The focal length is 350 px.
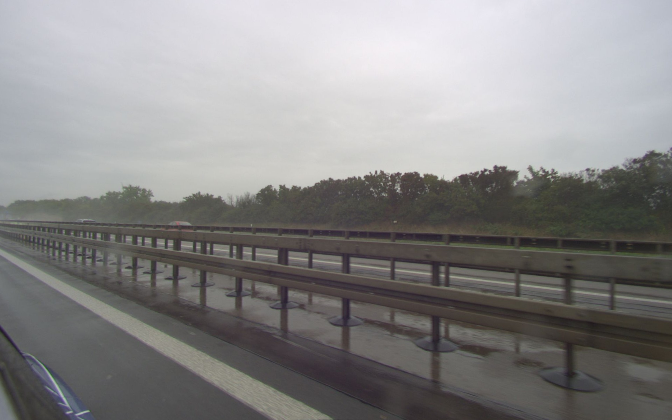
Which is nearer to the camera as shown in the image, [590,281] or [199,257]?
[590,281]

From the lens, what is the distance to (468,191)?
1125 inches

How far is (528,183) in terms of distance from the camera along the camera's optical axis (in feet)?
92.0

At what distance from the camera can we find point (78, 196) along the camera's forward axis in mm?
3247

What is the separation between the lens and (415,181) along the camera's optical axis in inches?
1290

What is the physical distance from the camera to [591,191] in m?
24.4

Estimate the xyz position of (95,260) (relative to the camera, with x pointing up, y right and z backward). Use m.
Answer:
(-1.77, -8.29, -12.26)

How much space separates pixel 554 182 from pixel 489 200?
4.72 meters

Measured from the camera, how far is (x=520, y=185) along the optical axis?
2873 centimetres

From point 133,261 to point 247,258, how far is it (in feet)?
13.6

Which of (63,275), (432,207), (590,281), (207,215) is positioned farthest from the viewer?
(207,215)

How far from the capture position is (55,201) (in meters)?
3.17

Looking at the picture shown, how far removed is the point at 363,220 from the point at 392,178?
497 centimetres

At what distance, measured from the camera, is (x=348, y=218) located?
34.8 metres

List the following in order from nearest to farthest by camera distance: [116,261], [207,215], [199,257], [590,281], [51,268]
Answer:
[590,281] < [51,268] < [116,261] < [199,257] < [207,215]

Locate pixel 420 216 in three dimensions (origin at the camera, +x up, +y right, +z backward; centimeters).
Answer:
(-69, 797, -3102)

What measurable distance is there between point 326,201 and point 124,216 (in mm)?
61775

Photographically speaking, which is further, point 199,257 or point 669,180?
point 669,180

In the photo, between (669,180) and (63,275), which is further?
(669,180)

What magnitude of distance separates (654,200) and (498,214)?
9106mm

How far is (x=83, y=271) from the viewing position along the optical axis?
31.9 ft

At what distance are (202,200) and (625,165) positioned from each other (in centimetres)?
5416

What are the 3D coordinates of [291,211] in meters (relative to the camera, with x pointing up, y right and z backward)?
(-0.30, -4.89, -43.08)
